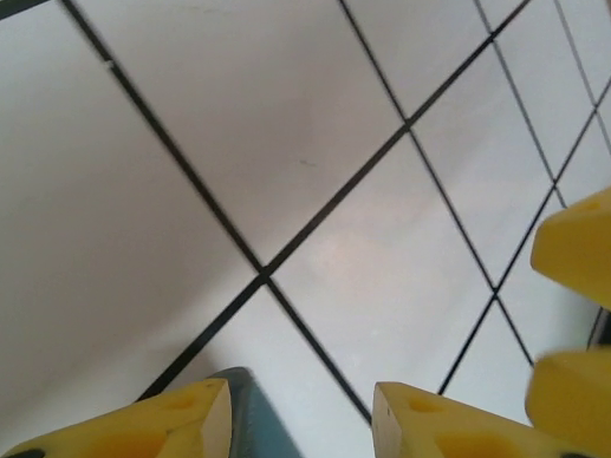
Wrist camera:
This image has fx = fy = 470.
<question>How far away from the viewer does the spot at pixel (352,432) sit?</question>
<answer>0.172 m</answer>
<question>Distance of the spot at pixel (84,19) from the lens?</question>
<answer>0.125 m</answer>
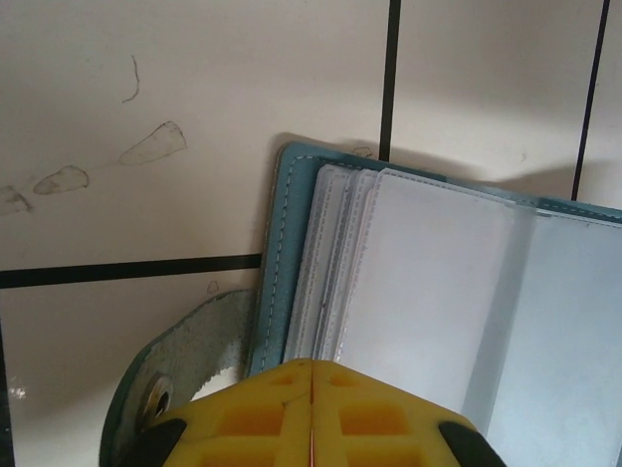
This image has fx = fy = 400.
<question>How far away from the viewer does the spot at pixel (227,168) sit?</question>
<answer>0.099 m</answer>
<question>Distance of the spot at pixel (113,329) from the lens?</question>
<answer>0.094 m</answer>
